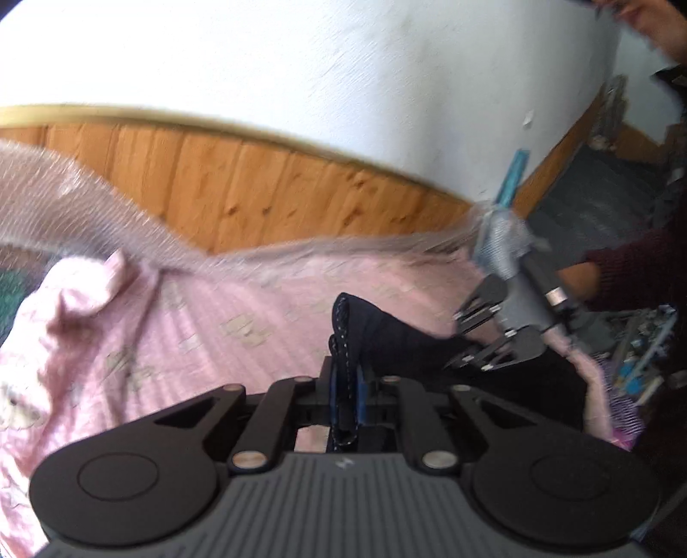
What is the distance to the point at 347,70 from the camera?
1.479 ft

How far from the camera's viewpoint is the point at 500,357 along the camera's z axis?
0.366 meters

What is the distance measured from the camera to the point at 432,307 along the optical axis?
67.9 centimetres

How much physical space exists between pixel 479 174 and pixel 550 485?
45.46 inches

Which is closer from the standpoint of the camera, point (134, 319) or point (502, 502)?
point (502, 502)

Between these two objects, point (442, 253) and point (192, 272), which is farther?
point (442, 253)

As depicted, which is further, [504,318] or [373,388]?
[504,318]

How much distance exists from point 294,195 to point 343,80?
0.746 feet

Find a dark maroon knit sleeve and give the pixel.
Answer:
(636, 275)

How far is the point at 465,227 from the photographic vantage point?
113.0 cm

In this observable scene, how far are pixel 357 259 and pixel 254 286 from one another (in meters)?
0.296

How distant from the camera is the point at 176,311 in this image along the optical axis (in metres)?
0.366

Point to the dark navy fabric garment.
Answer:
[387,339]

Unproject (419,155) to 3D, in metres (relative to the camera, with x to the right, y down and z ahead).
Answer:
(0.181, -0.335, 0.731)

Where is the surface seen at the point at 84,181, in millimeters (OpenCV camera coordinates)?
(-297, -122, 253)

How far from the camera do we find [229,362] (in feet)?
1.116

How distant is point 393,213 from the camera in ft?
2.658

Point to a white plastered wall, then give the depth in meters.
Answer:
(301, 65), 0.396 meters

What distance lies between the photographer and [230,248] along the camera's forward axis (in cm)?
52.8

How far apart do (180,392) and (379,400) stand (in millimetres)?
261
